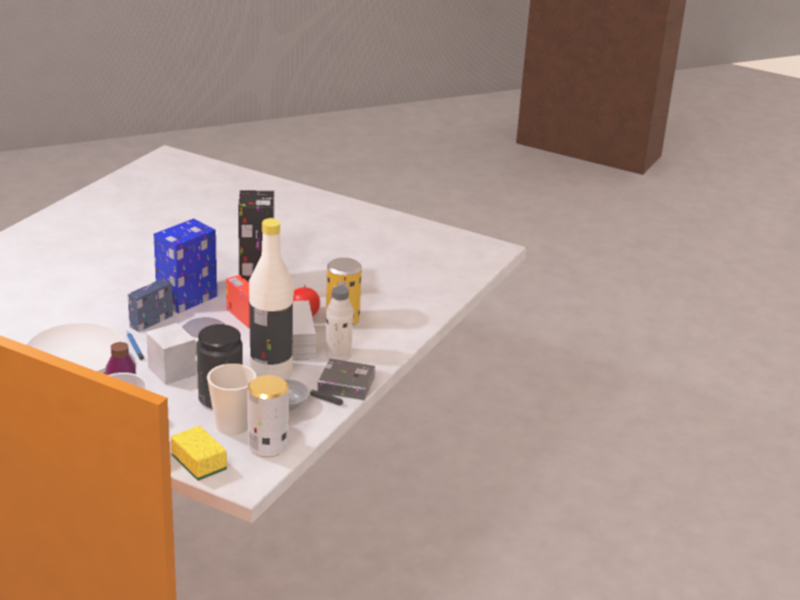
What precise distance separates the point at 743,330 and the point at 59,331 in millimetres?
2427

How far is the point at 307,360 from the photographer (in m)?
2.442

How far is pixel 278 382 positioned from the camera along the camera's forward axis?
215.3 cm

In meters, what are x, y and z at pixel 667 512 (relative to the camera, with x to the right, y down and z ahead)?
(0.674, 0.535, 3.356)

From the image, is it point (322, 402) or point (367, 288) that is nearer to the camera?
point (322, 402)

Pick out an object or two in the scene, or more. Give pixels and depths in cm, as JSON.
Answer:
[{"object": "screwdriver", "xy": [326, 397], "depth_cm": 232.2}, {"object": "can", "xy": [268, 415], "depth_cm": 213.5}]

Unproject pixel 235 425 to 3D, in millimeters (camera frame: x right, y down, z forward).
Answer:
(-274, 209, 2216)

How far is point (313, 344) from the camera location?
243.1 cm

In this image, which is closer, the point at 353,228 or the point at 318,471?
the point at 353,228

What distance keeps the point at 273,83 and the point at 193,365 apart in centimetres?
319.9

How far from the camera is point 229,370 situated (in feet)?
7.344

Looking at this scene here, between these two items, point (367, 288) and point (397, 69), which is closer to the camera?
point (367, 288)

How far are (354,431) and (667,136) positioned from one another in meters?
2.517

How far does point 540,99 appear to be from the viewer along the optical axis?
5.243 meters

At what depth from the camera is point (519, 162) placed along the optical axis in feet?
17.122

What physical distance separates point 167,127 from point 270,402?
132.53 inches

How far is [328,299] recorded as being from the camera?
253.1 cm

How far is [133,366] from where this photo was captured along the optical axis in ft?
7.313
